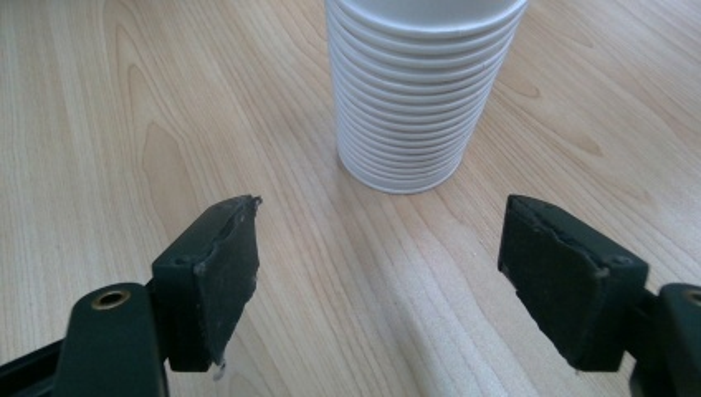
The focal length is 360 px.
Is the spot at 45,273 farther from the camera than the spot at 55,108, or is it the other way around? Answer in JSON. -> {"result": "spot at 55,108"}
Is the spot at 285,134 farther from the camera than the spot at 425,252, or is it the other way around? Answer in JSON. -> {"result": "spot at 285,134"}
depth from camera for the spot at 311,179
Use m. Answer in JSON. -> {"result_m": 0.200}
